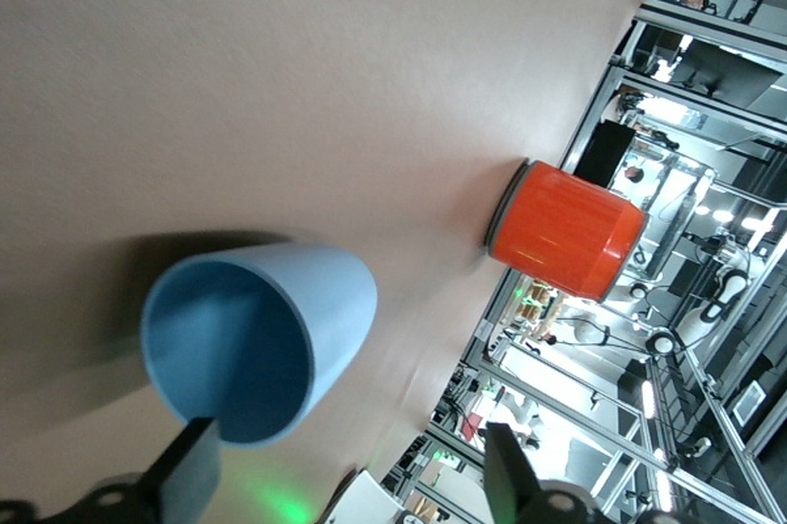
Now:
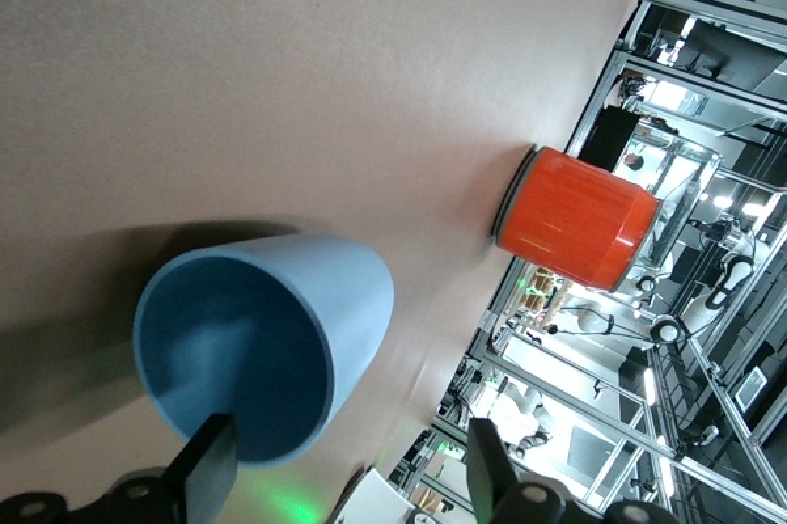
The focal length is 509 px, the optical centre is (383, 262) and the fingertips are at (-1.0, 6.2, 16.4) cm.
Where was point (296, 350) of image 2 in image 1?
[286, 349]
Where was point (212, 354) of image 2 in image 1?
[212, 350]
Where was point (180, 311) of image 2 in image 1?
[182, 311]
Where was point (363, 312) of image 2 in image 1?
[345, 315]
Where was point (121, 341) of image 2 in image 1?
[129, 336]
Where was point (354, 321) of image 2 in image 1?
[336, 323]
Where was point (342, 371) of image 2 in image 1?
[322, 368]
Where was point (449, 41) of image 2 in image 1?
[437, 64]
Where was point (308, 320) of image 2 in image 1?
[295, 320]
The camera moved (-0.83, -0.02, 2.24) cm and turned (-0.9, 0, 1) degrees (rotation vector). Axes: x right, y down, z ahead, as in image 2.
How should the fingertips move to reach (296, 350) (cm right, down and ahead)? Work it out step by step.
Match in image 1: (286, 349)
Lens distortion: small
Without the rotation = (286, 349) rotated by (0.9, 0, -1) degrees = (288, 342)
Shift in x = 288 - 296 = -8 px, too small to triangulate
Depth by eye ≈ 21.9 cm
Right of the camera = (x - centre x) · depth / focal length = (296 - 383) · 21.9 / 509 = -3.7 cm
Down from the camera = (y - centre y) · depth / focal length = (350 - 262) · 21.9 / 509 = 3.8 cm
Offset = (right, down, depth) - fingertips = (-3.7, 3.8, 21.9) - (-1.0, 6.2, 16.4) = (-2.7, -2.4, 5.5) cm
Between the fingers? no
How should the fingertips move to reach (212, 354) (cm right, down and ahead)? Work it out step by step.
Match in image 1: (212, 350)
Lens distortion: small
Without the rotation = (212, 350) rotated by (0.9, 0, -1) degrees = (214, 345)
Shift in y = 345 - 354 = -9 px, too small to triangulate
Depth by eye ≈ 19.8 cm
Right of the camera = (x - centre x) · depth / focal length = (212 - 383) · 19.8 / 509 = -6.7 cm
Down from the camera = (y - centre y) · depth / focal length = (354 - 262) · 19.8 / 509 = 3.6 cm
Offset = (right, down, depth) - fingertips = (-6.7, 3.6, 19.8) - (-1.0, 6.2, 16.4) = (-5.7, -2.6, 3.4) cm
Between the fingers? no
